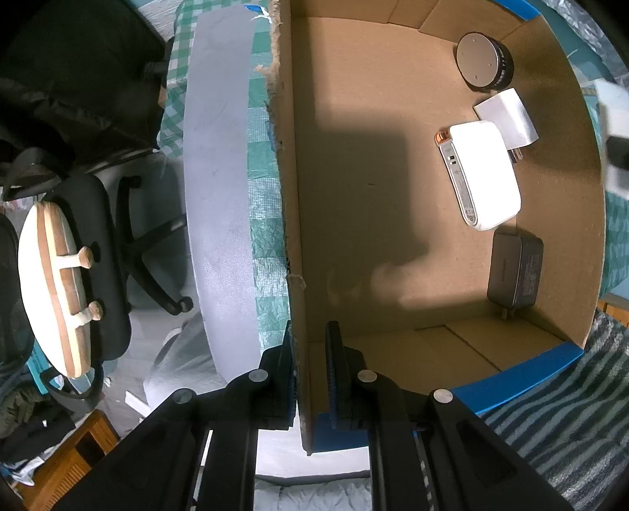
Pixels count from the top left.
what depth is the spot at [357, 109] at
Options: 6.7 in | 3.7 in
6.7 in
Please report the distance between the lens and the spot at [189, 282].
Options: 36.8 in | 18.0 in | 8.8 in
36.8 in
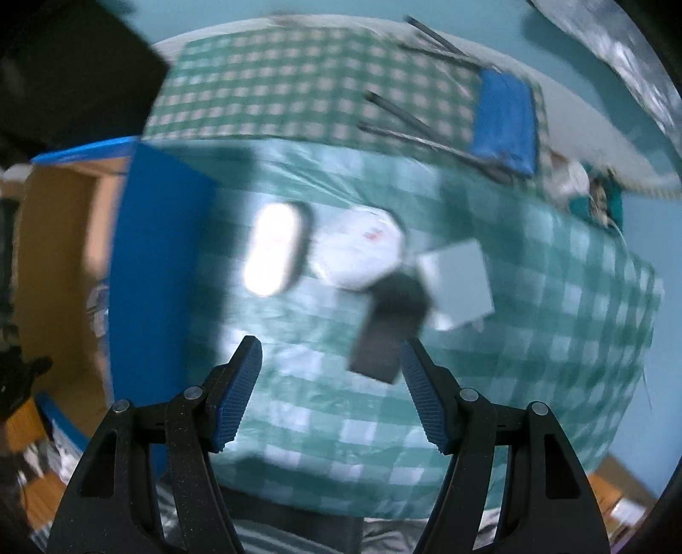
what depth is the spot at [390, 77] at
Options: 13.4 in | 6.0 in | 9.0 in | 19.9 in
19.9 in
Please report the distance between the lens and the spot at [193, 130].
Options: 10.8 in | 22.0 in
22.0 in
